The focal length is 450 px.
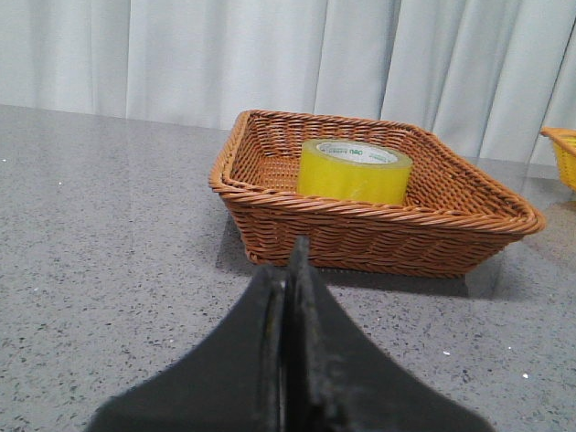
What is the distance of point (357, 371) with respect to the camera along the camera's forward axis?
70 mm

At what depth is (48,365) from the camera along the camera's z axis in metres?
0.227

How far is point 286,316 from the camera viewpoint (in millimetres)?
107

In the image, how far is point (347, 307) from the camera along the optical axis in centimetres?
30.5

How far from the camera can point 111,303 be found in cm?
27.9

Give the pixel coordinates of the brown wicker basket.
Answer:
[272,184]

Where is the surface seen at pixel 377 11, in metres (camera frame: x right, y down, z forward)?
(0.142, -0.326, 0.702)

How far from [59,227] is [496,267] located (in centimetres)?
36.4

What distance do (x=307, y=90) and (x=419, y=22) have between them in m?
0.205

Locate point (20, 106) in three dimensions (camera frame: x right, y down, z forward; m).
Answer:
(-0.446, -0.183, 0.749)

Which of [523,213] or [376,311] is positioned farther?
[523,213]

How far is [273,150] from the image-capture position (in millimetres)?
598

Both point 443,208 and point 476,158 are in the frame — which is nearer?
point 443,208

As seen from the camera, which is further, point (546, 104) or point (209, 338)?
point (546, 104)

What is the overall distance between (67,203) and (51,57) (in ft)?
1.416

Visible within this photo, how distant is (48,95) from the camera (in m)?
0.745

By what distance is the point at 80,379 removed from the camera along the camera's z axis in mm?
221

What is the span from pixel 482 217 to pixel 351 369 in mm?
264
